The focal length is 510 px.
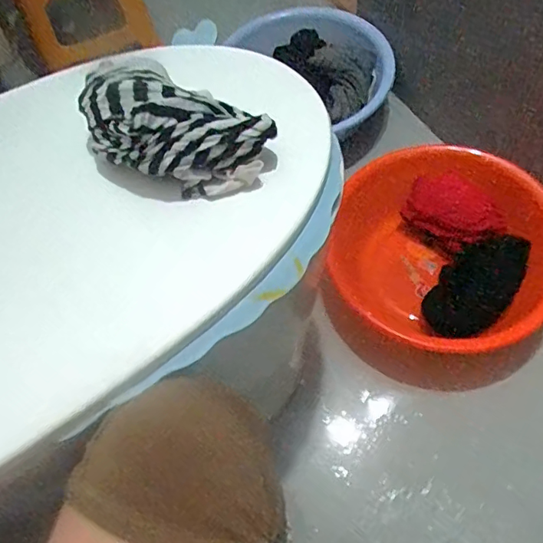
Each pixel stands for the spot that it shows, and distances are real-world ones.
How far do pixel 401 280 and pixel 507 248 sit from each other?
0.166m

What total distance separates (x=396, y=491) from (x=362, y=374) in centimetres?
19.4

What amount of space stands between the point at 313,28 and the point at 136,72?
70.3 centimetres

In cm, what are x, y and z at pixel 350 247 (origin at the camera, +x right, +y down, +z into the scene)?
(13.0, -4.0, 84.6)

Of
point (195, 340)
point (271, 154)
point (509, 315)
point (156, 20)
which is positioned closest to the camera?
point (195, 340)

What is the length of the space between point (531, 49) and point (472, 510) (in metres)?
0.849

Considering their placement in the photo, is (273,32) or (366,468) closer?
(366,468)

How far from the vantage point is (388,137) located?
39.27 inches

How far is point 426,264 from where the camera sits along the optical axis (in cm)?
84.5

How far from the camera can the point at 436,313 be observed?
80.6 centimetres

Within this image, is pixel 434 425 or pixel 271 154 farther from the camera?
pixel 434 425

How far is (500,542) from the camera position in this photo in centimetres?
66.2

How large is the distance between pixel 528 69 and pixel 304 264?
852 millimetres

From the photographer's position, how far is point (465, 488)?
69.2 centimetres

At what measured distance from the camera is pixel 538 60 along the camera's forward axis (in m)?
1.005

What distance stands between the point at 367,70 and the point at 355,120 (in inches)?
5.25

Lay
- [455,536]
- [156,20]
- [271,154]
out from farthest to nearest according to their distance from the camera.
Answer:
[156,20] → [455,536] → [271,154]

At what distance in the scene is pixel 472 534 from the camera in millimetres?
668

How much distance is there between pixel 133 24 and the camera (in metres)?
1.177

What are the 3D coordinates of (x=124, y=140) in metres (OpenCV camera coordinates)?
(-0.120, -0.107, 0.421)

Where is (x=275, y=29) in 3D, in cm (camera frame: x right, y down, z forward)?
(0.8, -48.5, 103.2)

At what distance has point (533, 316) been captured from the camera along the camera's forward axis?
0.695m

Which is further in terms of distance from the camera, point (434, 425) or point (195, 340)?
point (434, 425)
